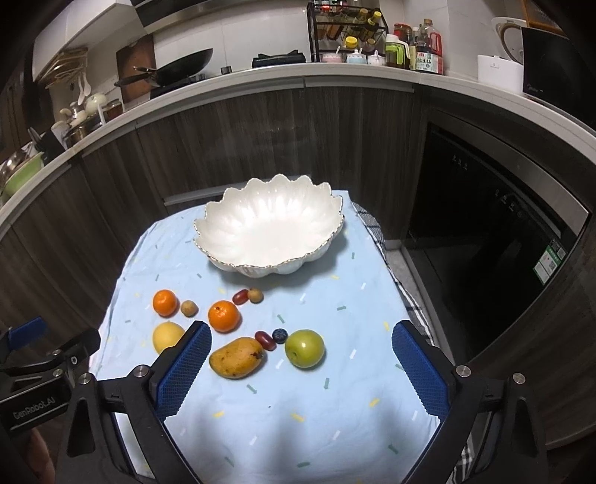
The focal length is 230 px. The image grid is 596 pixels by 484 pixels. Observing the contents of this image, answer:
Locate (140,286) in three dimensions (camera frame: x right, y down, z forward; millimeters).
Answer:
(-325, 60, 382)

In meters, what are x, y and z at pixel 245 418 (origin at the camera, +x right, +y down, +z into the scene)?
(-0.068, 0.195, 0.221)

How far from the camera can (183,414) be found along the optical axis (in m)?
0.218

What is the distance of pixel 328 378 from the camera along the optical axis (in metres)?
0.255

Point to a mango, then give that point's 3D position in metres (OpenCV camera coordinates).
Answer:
[237, 356], at (-0.077, 0.121, 0.252)

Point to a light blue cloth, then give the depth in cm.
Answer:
(317,401), 23.4 cm

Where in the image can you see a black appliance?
(502,231)

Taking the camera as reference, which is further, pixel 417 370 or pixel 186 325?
pixel 186 325

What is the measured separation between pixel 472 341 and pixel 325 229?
54.9 centimetres

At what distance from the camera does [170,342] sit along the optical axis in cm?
25.5

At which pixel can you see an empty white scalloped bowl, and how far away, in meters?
(268, 231), 0.471 meters

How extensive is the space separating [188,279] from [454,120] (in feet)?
2.456

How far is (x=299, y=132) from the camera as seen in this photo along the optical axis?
0.647m

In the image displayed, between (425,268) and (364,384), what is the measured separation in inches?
27.09

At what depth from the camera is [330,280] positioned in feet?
1.202

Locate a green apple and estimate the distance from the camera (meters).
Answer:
(304, 349), 0.249 meters

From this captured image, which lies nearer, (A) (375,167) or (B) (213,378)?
(B) (213,378)

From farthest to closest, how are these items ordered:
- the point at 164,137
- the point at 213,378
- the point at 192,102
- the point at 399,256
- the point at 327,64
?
the point at 399,256 → the point at 164,137 → the point at 192,102 → the point at 327,64 → the point at 213,378

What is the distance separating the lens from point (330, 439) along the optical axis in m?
0.198

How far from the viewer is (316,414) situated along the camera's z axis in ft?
0.731

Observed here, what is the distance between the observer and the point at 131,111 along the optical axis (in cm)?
48.3

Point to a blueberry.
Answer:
[279,335]

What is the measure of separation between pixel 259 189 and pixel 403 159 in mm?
543
